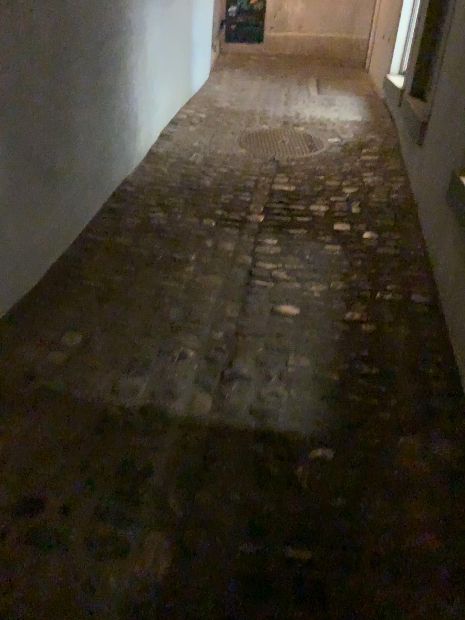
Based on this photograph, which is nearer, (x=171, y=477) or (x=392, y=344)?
(x=171, y=477)

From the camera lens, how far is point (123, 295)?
2.10 m

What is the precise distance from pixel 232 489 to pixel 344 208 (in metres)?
2.02

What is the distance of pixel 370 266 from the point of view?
7.83 ft

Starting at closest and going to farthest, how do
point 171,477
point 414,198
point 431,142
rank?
point 171,477
point 431,142
point 414,198

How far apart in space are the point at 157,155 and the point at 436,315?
2.34 m

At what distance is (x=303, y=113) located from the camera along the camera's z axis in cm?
491

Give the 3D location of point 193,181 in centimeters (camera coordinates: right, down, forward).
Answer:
(-24, -76, 322)

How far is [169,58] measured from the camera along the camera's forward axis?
13.8 ft

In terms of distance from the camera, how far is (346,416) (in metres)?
1.60

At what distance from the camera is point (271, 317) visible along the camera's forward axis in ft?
6.66

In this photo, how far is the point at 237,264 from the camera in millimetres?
2381

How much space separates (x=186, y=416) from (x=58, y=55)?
160cm

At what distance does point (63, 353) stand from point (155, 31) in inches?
114

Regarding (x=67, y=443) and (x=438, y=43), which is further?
(x=438, y=43)

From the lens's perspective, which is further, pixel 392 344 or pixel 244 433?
pixel 392 344

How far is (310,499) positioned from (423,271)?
1.35 m

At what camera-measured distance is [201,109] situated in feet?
15.9

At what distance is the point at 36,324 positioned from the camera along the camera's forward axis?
1.90 m

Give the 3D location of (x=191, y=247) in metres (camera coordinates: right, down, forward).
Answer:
(-0.20, -0.27, 2.49)

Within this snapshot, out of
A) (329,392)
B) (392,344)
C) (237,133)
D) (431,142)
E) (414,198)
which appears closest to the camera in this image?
(329,392)

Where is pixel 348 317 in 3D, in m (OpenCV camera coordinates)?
(0.46, 0.06, 2.03)

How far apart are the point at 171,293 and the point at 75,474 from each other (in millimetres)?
933
